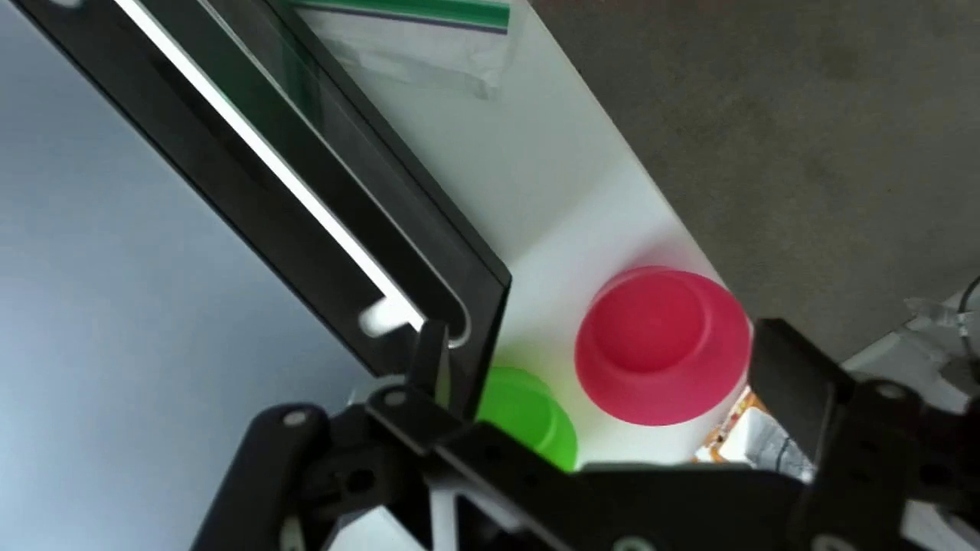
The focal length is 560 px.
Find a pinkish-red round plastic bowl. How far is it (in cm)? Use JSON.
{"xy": [658, 344], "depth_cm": 43.0}
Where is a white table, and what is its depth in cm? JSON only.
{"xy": [552, 184], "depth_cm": 39.3}
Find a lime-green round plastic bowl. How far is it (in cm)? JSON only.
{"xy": [536, 413], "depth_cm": 46.1}
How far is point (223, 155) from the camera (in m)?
0.209
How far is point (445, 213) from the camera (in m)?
0.365
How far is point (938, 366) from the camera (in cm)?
107.1
